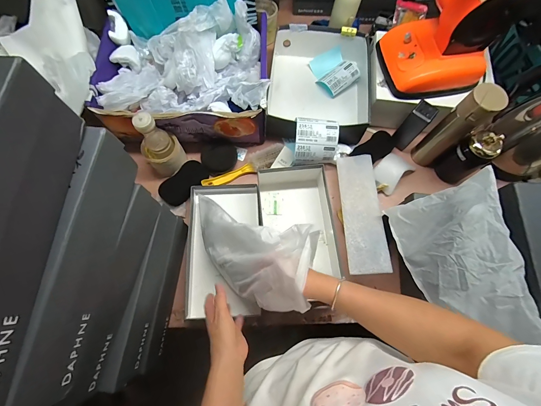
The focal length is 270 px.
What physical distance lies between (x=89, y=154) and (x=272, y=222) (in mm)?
417

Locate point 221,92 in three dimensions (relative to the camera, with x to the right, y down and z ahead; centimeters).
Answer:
(-11.4, -25.8, 62.8)

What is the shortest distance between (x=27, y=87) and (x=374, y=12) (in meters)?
0.915

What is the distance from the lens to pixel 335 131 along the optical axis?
633 mm

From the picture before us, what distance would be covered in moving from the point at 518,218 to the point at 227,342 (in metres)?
0.543

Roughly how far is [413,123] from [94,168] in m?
0.654

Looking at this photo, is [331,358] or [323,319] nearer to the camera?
[331,358]

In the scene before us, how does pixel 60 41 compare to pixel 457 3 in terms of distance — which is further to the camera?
pixel 60 41

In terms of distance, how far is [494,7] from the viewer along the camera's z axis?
1.615 ft

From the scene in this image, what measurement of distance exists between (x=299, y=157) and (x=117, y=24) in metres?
0.557

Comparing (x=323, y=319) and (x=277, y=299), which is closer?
(x=277, y=299)

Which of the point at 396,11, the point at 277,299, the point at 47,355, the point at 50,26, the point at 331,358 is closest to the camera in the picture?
the point at 47,355

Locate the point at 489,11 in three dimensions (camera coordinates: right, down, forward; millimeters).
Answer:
(407, -356, 500)

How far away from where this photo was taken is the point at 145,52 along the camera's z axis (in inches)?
27.83

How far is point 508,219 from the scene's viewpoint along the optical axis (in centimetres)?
48.2

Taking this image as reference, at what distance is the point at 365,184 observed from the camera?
2.116 feet

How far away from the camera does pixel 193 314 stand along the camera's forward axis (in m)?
0.589

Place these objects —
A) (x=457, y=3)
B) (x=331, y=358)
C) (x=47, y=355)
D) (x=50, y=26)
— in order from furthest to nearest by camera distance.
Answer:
(x=50, y=26) → (x=457, y=3) → (x=331, y=358) → (x=47, y=355)

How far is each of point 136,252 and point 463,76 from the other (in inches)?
30.92

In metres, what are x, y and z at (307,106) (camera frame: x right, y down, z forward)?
(0.107, -0.277, 0.770)

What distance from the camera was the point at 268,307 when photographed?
19.31 inches

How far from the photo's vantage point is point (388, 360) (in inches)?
12.28

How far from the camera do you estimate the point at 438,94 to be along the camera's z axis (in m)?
0.600
